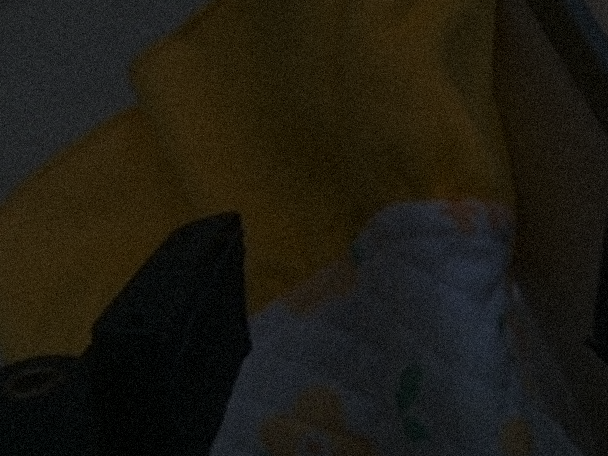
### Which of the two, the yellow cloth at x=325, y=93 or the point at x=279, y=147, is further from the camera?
point at x=279, y=147

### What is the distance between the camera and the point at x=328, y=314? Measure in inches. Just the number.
5.5

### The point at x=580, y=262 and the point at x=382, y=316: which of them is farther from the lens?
point at x=580, y=262

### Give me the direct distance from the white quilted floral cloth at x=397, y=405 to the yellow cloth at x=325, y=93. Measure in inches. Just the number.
2.5

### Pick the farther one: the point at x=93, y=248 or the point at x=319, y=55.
point at x=93, y=248

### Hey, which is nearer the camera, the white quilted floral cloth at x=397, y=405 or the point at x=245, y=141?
white quilted floral cloth at x=397, y=405

